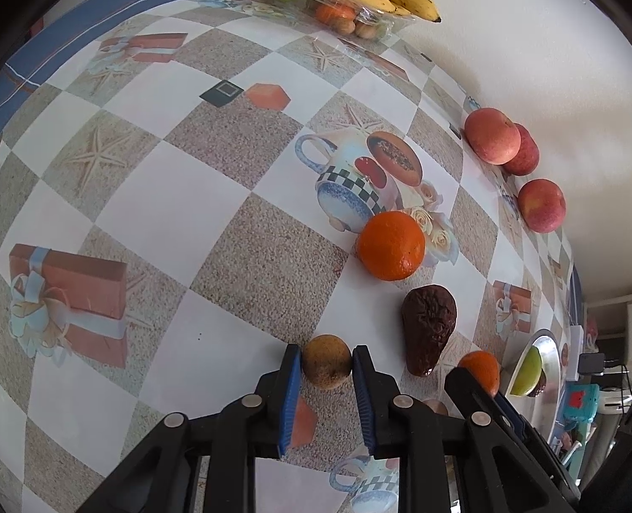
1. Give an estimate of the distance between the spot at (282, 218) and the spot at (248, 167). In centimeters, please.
approx 3.6 centimeters
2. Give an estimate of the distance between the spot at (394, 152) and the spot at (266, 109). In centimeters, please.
approx 9.9 centimeters
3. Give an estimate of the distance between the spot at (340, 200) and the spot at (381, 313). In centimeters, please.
approx 7.2 centimeters
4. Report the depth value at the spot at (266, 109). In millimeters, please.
The camera is 148 millimeters from the spot at (266, 109).
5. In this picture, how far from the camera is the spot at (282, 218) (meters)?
About 0.137 meters.
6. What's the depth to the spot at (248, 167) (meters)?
The depth is 0.136 meters.
